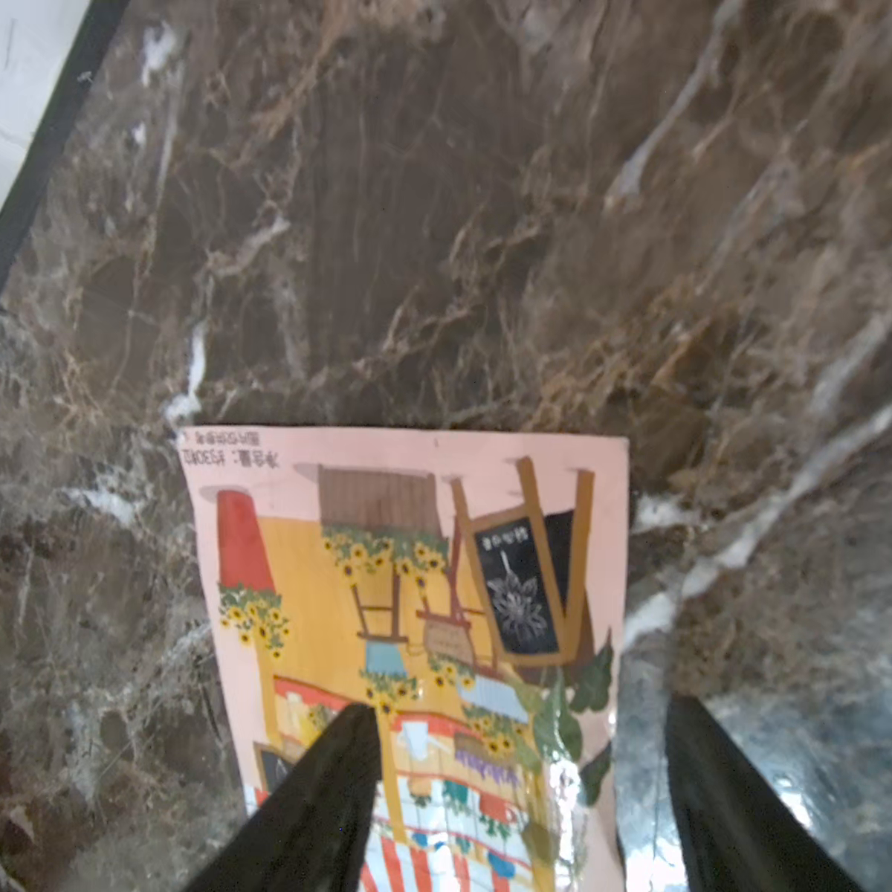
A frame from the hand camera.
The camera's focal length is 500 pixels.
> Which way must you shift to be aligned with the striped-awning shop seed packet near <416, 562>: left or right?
Should be left.
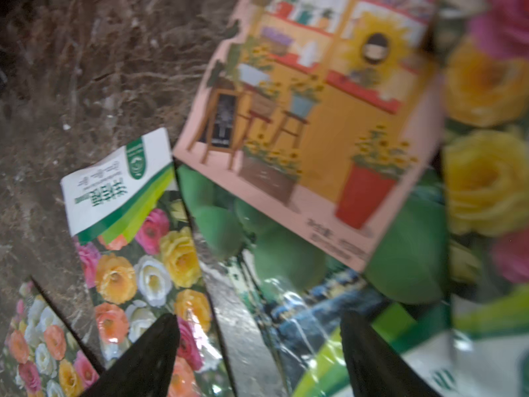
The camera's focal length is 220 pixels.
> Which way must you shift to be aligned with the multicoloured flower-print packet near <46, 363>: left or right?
Should be left.
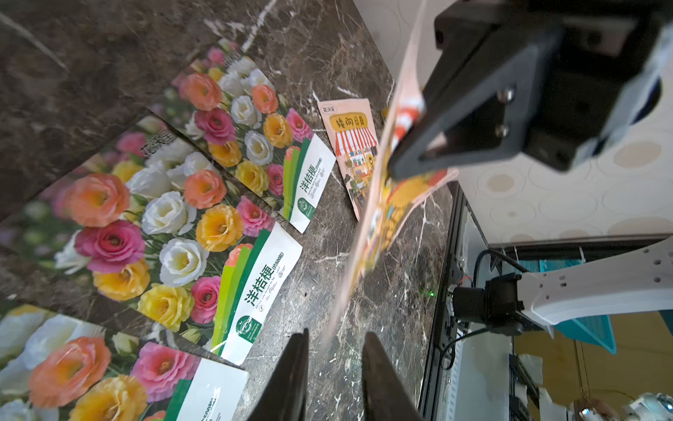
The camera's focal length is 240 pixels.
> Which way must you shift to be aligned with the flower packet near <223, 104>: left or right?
Should be left.
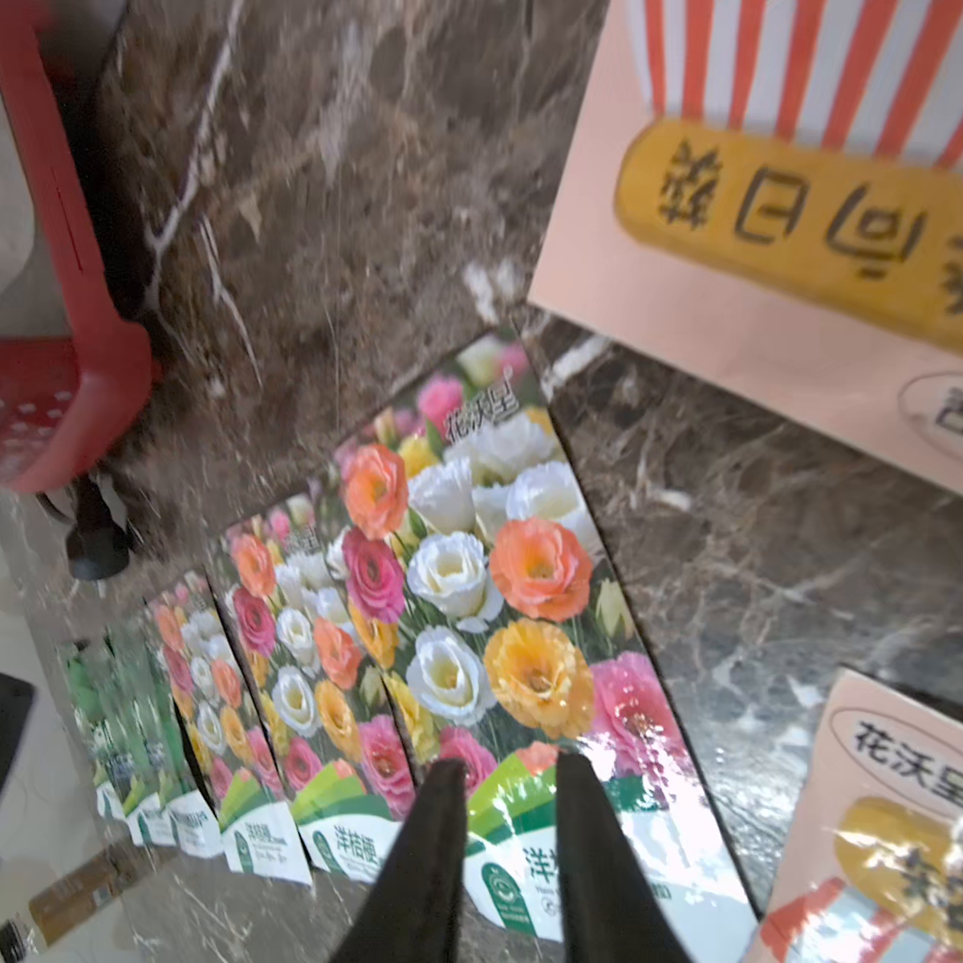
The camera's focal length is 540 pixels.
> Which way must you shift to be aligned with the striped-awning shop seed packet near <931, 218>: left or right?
Should be right.
